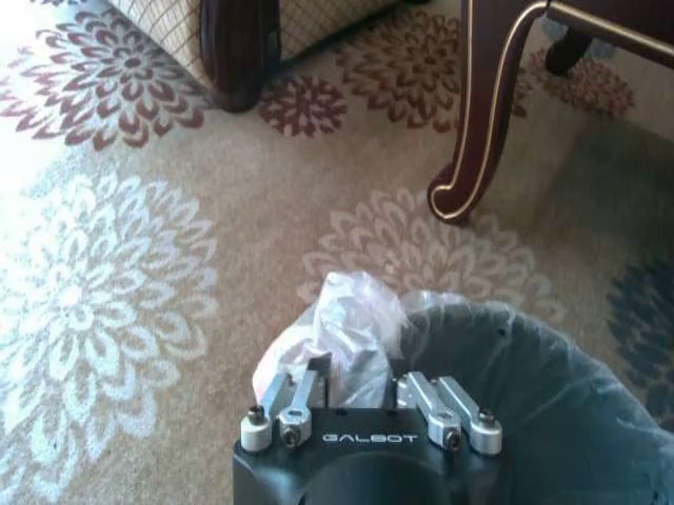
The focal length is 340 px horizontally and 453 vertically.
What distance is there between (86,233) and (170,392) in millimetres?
302

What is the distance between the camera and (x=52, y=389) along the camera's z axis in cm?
44.7

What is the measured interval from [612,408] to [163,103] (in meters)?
0.902

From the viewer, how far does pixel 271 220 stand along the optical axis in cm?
63.5

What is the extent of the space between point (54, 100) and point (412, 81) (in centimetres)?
87.6

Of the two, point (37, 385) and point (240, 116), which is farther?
point (240, 116)

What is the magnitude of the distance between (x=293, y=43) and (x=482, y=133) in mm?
525

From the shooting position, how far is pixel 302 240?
2.013ft

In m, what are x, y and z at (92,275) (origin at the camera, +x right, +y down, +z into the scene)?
(-0.404, 0.023, 0.546)

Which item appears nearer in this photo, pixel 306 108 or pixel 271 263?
pixel 271 263

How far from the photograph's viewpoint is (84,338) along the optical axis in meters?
0.488

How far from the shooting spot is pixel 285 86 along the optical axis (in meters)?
0.874

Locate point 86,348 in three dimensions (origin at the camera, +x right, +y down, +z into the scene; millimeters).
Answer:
(-364, 99, 481)

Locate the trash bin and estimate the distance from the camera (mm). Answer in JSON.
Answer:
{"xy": [548, 411], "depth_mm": 251}

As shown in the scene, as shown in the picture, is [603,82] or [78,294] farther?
[603,82]

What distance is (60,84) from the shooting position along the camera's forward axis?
815 mm

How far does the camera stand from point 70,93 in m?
0.801

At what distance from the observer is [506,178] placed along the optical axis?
0.743 metres
